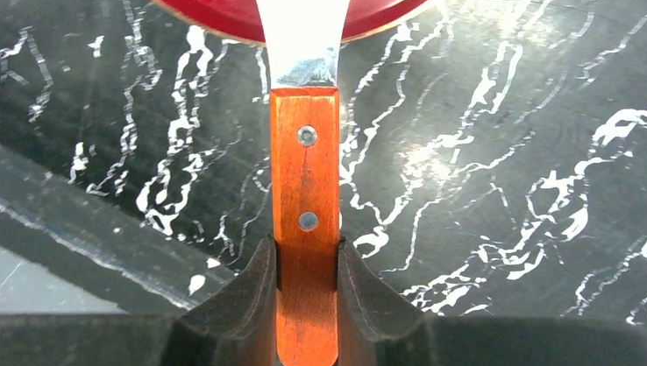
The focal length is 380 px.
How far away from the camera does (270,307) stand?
0.10 meters

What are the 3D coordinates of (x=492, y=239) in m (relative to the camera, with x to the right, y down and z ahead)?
(0.133, 0.045, 0.301)

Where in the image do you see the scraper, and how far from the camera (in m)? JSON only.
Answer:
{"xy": [305, 158], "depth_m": 0.127}

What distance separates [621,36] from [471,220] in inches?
5.83

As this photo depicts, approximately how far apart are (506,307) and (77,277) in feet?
1.38

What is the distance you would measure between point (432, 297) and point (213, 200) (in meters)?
0.21

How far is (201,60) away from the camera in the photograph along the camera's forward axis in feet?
0.91

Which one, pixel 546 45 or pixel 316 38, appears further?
pixel 546 45

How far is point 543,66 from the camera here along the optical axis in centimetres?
24.7

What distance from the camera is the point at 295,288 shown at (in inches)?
5.53

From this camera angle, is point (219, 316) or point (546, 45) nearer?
point (219, 316)

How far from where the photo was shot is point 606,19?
23.2 cm

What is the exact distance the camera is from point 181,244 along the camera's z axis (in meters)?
0.35

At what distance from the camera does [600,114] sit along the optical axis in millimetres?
253

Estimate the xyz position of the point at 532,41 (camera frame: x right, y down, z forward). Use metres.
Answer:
(0.131, -0.088, 0.242)

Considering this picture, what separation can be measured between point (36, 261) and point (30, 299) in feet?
0.20

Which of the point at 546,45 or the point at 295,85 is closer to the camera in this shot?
the point at 295,85

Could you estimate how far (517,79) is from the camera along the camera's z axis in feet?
0.83
